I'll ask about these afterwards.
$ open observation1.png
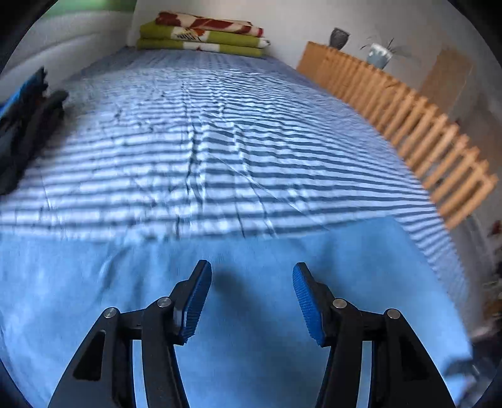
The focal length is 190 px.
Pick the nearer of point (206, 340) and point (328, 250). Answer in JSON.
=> {"answer": "point (206, 340)"}
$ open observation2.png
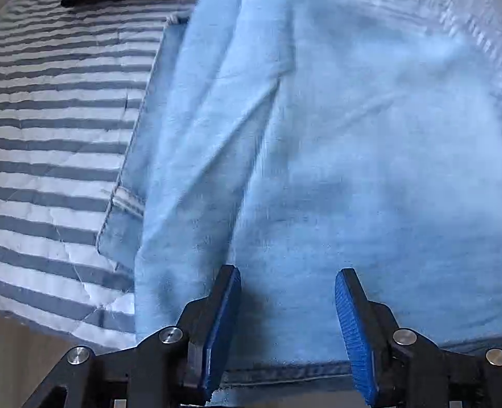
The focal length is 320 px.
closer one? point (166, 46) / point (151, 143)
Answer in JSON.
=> {"answer": "point (151, 143)"}
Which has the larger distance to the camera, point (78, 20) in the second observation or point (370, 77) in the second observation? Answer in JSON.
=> {"answer": "point (78, 20) in the second observation"}
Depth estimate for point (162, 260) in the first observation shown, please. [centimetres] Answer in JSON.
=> {"answer_cm": 15.7}
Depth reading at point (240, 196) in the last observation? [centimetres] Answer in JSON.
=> {"answer_cm": 14.6}
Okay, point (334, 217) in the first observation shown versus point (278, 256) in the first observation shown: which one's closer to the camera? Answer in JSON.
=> {"answer": "point (278, 256) in the first observation shown"}
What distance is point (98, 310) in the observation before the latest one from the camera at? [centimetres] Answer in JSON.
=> {"answer_cm": 10.9}
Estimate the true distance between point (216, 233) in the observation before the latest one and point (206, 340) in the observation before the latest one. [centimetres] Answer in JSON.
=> {"answer_cm": 10.4}
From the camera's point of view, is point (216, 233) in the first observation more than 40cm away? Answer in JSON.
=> {"answer": false}
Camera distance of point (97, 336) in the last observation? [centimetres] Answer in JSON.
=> {"answer_cm": 14.6}
